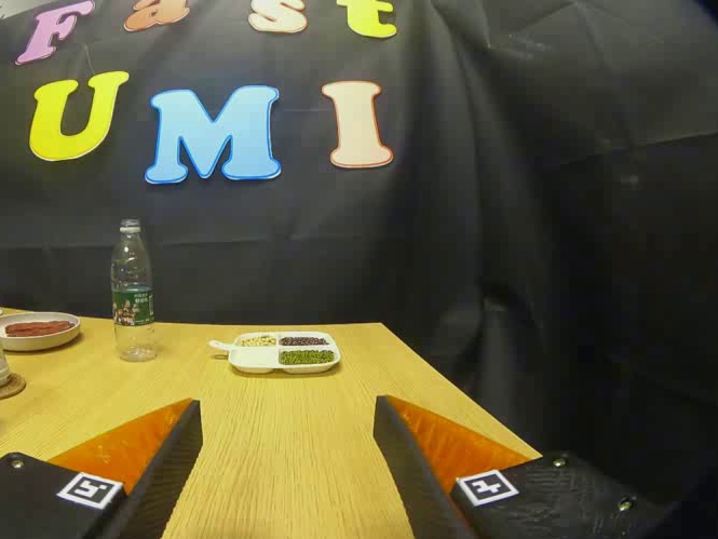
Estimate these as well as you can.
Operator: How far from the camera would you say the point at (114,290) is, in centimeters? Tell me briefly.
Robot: In this image, the depth of the point at (114,290) is roughly 41.2 centimeters.
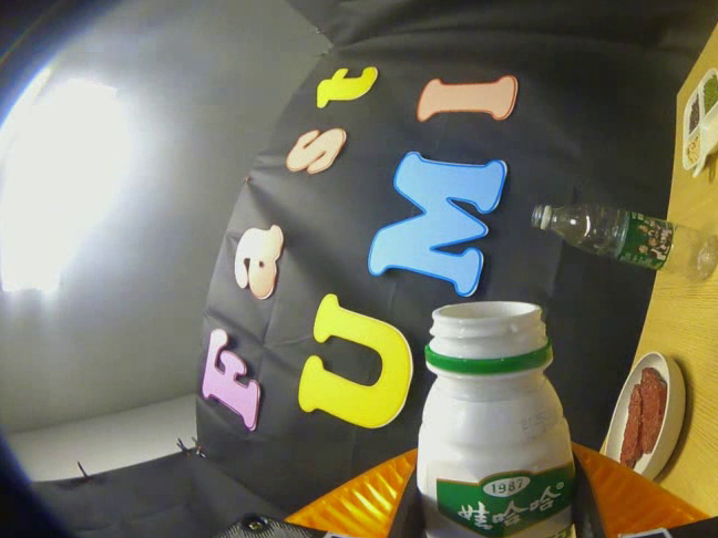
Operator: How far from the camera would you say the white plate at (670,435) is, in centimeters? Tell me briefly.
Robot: In this image, the depth of the white plate at (670,435) is roughly 18.0 centimeters.
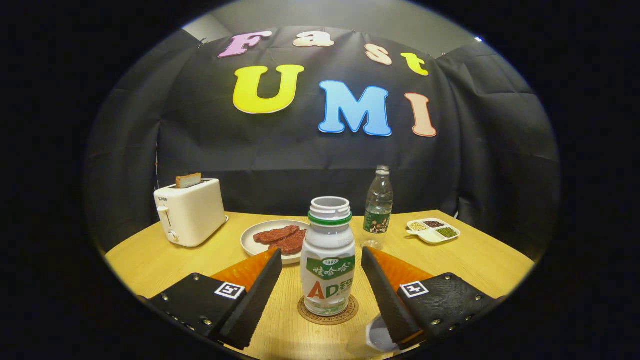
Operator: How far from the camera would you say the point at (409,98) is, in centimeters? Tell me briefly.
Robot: In this image, the depth of the point at (409,98) is roughly 65.0 centimeters.
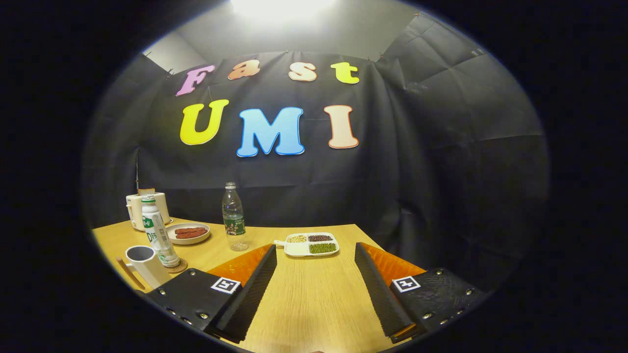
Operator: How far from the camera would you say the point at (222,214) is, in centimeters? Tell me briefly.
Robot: In this image, the depth of the point at (222,214) is roughly 66.9 centimeters.
